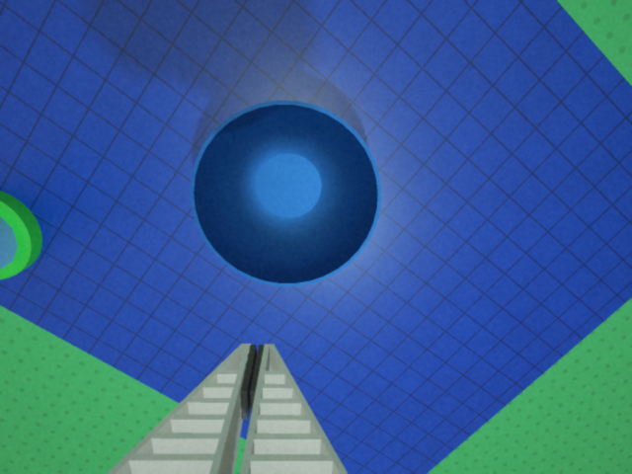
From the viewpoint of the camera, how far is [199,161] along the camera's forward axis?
30.6 cm

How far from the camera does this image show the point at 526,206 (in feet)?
1.291

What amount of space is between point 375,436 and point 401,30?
46.6cm

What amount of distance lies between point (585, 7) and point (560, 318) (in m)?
0.852

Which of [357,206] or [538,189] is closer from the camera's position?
[357,206]

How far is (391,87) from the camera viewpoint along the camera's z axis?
350 millimetres

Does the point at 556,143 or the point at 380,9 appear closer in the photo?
the point at 380,9

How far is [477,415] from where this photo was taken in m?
0.485

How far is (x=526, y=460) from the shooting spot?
54.27 inches

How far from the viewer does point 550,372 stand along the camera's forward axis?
1.249m

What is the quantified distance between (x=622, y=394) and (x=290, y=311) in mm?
1446

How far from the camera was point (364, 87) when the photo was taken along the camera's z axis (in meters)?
0.349

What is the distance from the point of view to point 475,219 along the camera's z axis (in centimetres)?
39.6

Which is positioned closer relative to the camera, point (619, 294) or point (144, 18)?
point (144, 18)

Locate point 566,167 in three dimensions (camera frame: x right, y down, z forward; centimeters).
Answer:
(25.0, -7.0, 38.1)

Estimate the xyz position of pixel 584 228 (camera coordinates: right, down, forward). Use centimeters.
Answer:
(28.4, -0.9, 40.4)
